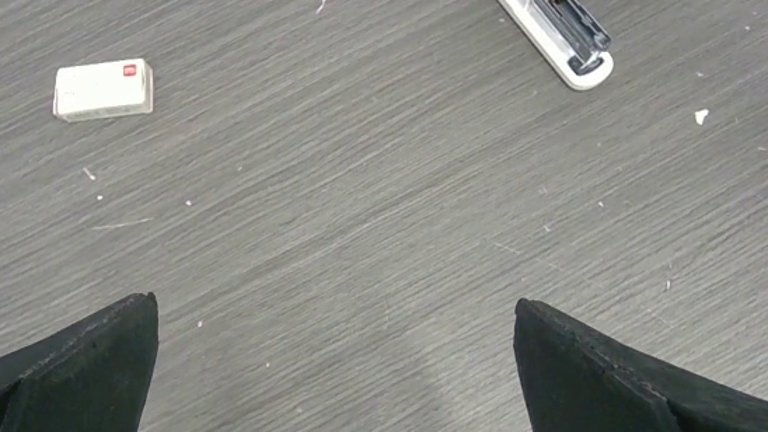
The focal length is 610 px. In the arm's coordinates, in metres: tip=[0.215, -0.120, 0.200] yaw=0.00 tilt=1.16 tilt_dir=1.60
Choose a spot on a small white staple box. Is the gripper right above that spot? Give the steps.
Small white staple box: pixel (103, 90)
Where the gripper would land: (363, 366)
Offset right in the image ≈ -0.157 m
Offset up in the image ≈ 0.163 m
Image right, in the arm's axes = (cos(yaw), sin(yaw)) = (cos(0.00), sin(0.00)) = (1.000, 0.000)
Image up, in the arm's axes = (-sin(yaw), cos(yaw)) = (0.000, 1.000)
Move = offset right · image right + offset up · image up = -0.157 · (1.000, 0.000) + 0.163 · (0.000, 1.000) = (-0.157, 0.163) m
Target = tip + move = (0.215, -0.120) + (-0.157, 0.163) = (0.058, 0.043) m
Length of the move = √((-0.157)² + 0.163²) = 0.226 m
Lined up (within 0.02 m)? 0.226 ≥ 0.02, so no
